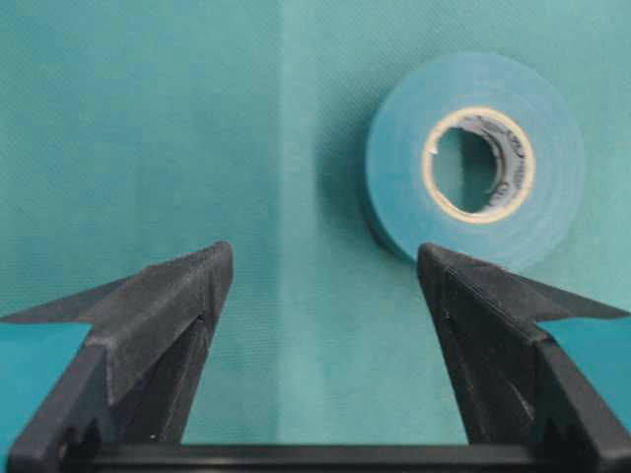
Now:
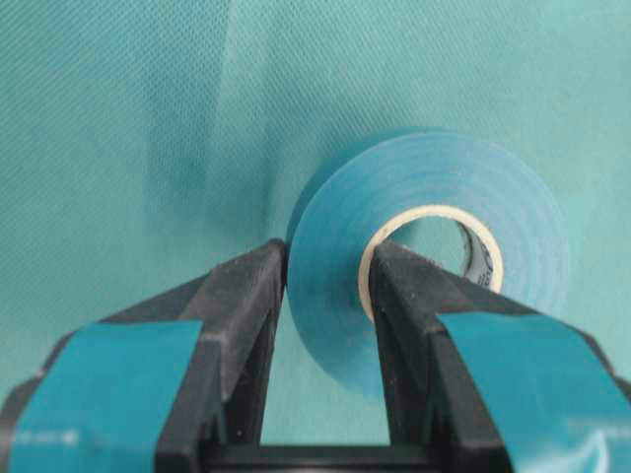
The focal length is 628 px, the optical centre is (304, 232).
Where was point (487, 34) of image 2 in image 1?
[506, 20]
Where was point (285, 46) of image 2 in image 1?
[332, 54]
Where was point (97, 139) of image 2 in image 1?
[179, 157]
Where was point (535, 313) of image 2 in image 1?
on the gripper
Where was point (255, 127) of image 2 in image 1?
[318, 128]
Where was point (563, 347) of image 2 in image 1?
on the gripper
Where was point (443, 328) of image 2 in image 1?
on the gripper
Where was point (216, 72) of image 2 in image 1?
[276, 84]
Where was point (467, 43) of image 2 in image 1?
[490, 30]
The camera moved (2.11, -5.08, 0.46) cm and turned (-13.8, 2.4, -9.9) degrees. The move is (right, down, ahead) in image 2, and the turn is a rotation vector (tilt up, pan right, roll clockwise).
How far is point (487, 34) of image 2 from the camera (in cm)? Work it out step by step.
Same point in image 1: (506, 20)
Lens distortion: small
Without the rotation = (506, 20) rotated by (13.8, -2.4, 9.9) degrees = (549, -120)
Disparity in y = -120 - 34 = -154 px
Pixels from centre = -120 - 232 = -352 px
Depth = (focal length * move down - pixels from centre * move ahead) / disparity = (628 * (-5.08) - (-352) * 0.46) / (-154) = (-3190.24 - (-161.92)) / (-154) = -3028.32 / (-154) = 19.7 cm
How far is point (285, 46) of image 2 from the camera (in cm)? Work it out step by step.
Same point in image 1: (332, 54)
Lens distortion: small
Without the rotation = (332, 54) rotated by (13.8, -2.4, 9.9) degrees = (355, -117)
Disparity in y = -117 - 46 = -163 px
Pixels from centre = -117 - 232 = -349 px
Depth = (focal length * move down - pixels from centre * move ahead) / disparity = (628 * (-5.08) - (-349) * 0.46) / (-163) = (-3190.24 - (-160.54)) / (-163) = -3029.7 / (-163) = 18.6 cm
